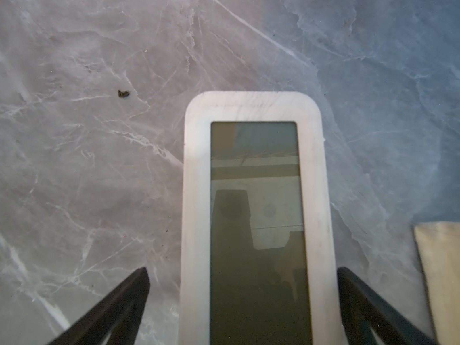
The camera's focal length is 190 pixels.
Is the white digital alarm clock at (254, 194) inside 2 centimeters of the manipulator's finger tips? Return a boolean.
False
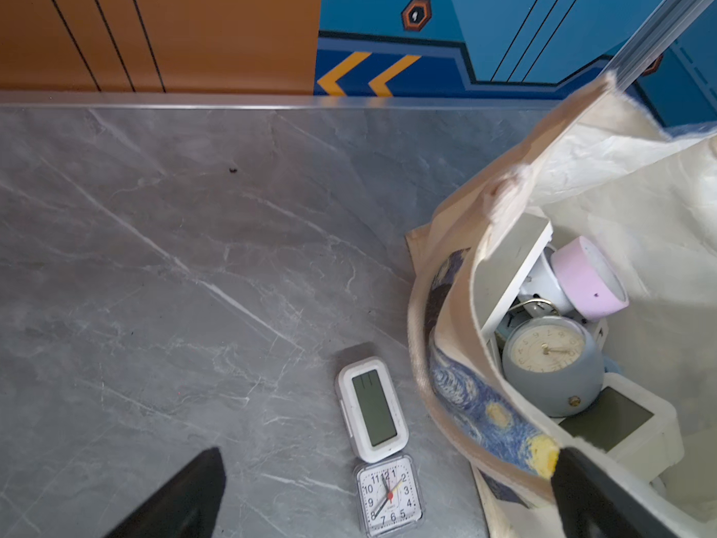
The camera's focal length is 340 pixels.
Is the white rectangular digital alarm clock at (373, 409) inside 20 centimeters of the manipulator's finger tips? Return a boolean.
False
